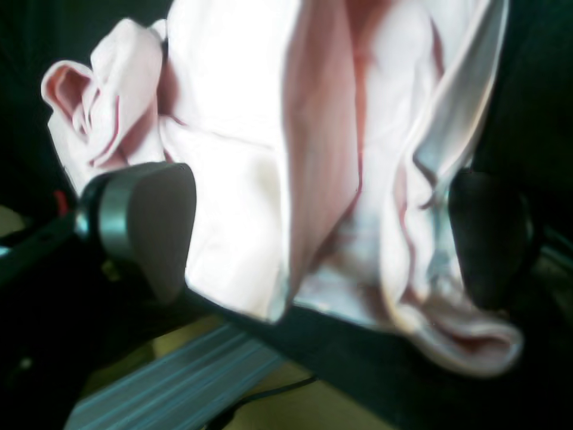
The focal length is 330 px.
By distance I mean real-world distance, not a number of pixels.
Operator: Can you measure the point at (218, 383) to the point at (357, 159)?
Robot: approx. 33.2 centimetres
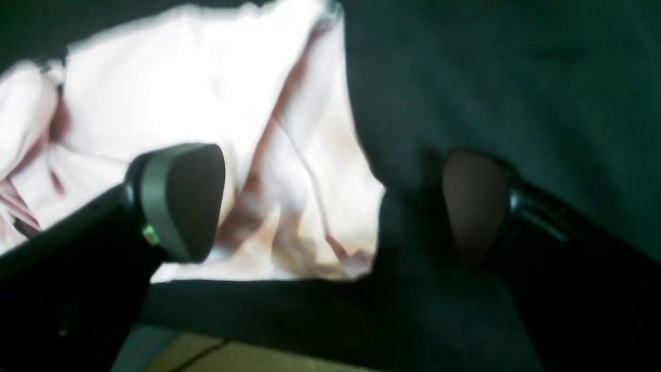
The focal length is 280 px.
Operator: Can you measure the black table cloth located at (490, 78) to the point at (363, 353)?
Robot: approx. 20.0 centimetres
